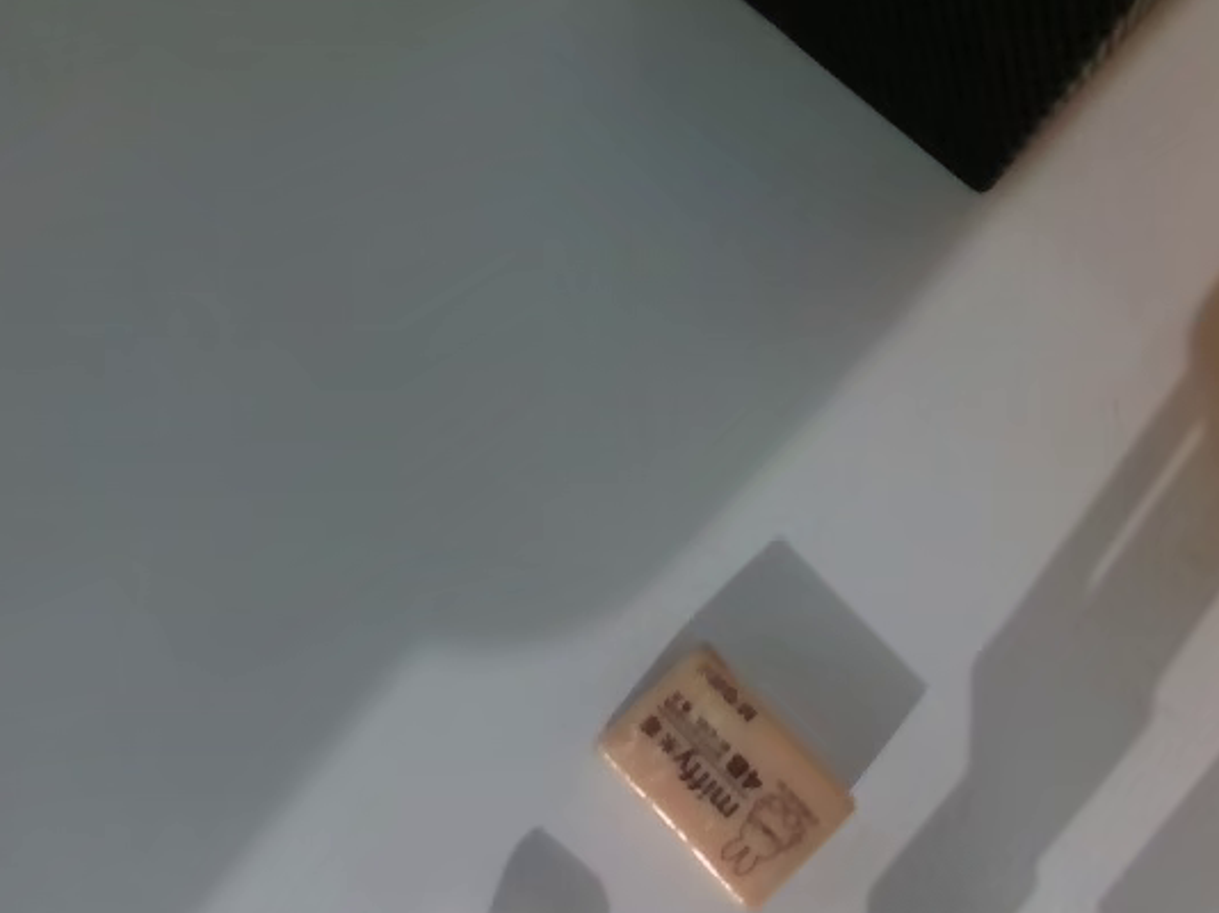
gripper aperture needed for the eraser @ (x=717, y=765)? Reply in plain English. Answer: I'd put it at 2.1 centimeters.
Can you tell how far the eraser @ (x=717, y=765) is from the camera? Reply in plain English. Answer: Roughly 19.3 centimeters from the viewpoint.
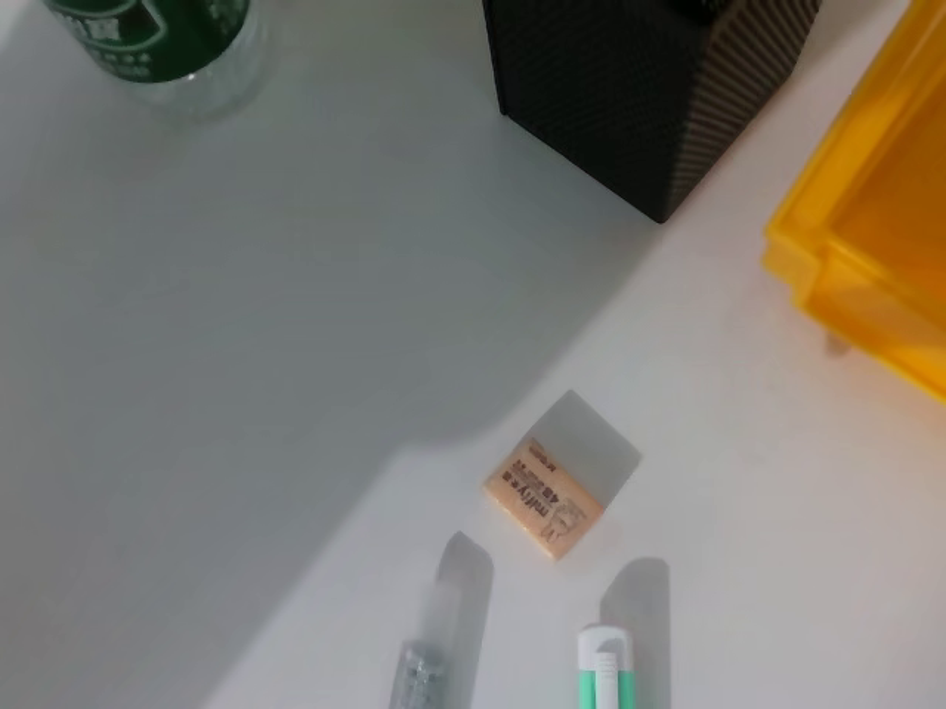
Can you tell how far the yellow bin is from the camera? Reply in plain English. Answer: Roughly 28.6 centimeters from the viewpoint.
